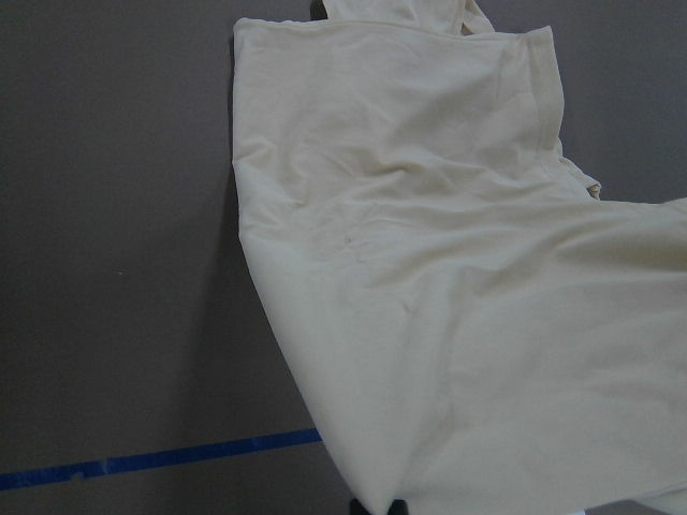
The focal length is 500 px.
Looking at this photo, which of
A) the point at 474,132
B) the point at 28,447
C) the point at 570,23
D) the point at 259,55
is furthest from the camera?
the point at 570,23

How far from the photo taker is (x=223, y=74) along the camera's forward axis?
36.7 centimetres

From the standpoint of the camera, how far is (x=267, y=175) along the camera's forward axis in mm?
359

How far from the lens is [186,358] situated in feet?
1.130

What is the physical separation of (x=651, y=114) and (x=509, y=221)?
215mm

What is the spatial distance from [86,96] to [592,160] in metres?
0.419

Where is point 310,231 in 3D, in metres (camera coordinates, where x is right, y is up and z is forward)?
(-0.024, 0.021, 0.360)

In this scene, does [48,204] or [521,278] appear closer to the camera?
[48,204]

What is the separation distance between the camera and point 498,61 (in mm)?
429

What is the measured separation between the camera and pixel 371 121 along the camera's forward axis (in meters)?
0.383

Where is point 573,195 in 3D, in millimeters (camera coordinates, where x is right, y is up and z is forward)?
(194, 55, 422)

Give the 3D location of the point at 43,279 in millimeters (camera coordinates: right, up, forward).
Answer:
(-196, -12, 325)

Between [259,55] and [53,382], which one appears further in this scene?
[259,55]

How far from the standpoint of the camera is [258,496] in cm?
35.1

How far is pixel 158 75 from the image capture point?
0.354m

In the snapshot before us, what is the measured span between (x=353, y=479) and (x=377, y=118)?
0.890 feet

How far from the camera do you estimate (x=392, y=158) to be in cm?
38.0

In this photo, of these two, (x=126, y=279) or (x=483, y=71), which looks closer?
(x=126, y=279)

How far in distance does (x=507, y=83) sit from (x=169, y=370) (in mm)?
357

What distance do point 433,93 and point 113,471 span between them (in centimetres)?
35.8

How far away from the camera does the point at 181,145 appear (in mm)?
355

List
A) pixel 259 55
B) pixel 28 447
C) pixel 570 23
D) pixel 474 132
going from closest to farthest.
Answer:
1. pixel 28 447
2. pixel 259 55
3. pixel 474 132
4. pixel 570 23

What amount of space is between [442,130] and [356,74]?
0.275ft
